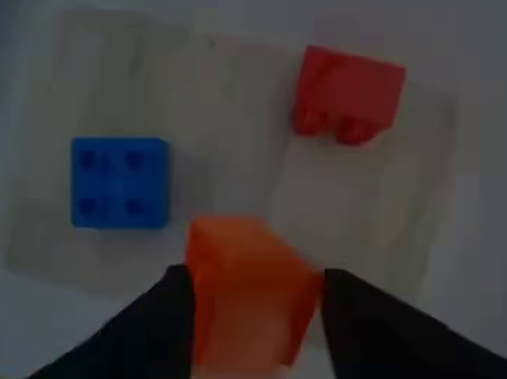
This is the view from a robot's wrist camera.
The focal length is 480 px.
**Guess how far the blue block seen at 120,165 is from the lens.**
approximately 16.2 cm

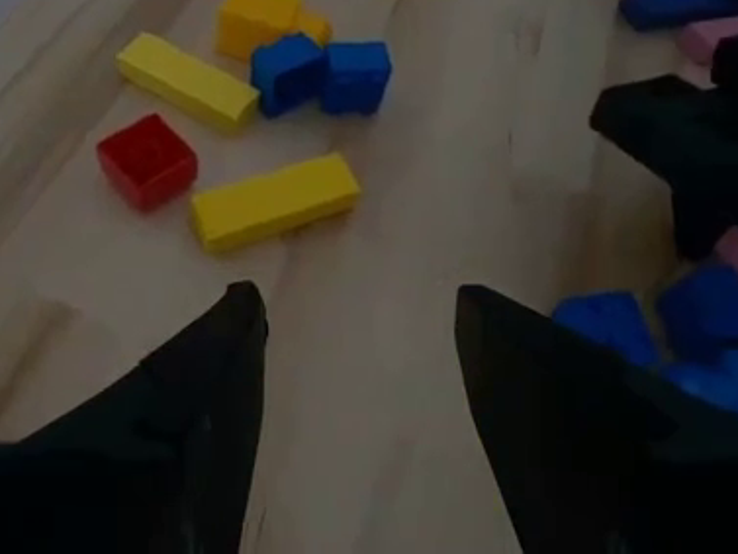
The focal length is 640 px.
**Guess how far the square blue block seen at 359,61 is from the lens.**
approximately 31.7 cm

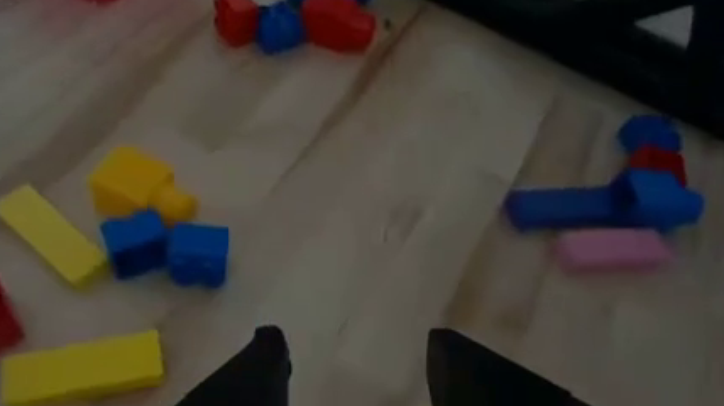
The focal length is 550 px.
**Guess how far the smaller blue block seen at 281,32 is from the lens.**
approximately 42.0 cm

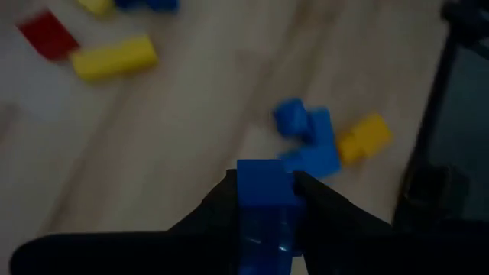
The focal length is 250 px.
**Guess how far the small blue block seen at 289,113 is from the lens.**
approximately 24.5 cm

